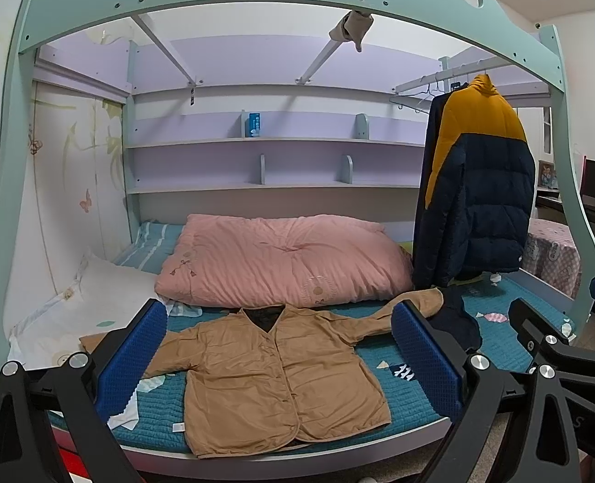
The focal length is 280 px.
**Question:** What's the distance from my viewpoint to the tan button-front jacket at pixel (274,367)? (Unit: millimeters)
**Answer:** 724 mm

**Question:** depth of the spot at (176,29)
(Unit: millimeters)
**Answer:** 1134 mm

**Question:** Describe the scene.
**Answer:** Two black gripper arms with blue pads reach towards a bed where a tan jacket is laid out on a teal mat. A folded pink quilt lies behind it, below mostly empty lilac shelves. A navy and mustard padded jacket hangs on the right.

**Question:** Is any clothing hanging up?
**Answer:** Yes, on the right.

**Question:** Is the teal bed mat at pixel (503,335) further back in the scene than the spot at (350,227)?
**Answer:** no

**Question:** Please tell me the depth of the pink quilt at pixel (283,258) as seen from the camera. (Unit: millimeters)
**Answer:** 1050 mm

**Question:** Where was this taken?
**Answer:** It shows a bed with a pale green frame and lilac shelves, in a bedroom.

